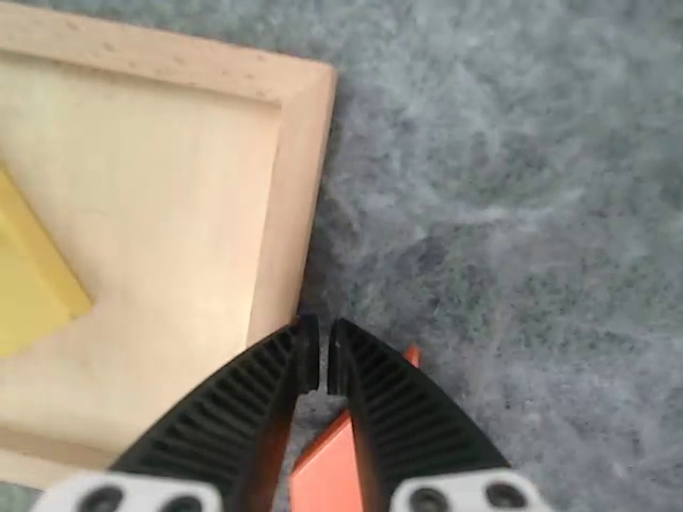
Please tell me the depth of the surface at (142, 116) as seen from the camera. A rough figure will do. Roughly 11 cm.
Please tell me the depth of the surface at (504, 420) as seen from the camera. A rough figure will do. Roughly 13 cm.
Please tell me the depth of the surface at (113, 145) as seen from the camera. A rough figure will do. Roughly 11 cm.
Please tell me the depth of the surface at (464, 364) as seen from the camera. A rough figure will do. Roughly 13 cm.
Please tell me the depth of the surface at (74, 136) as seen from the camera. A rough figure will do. Roughly 11 cm.
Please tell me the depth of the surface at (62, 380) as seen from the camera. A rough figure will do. Roughly 13 cm.
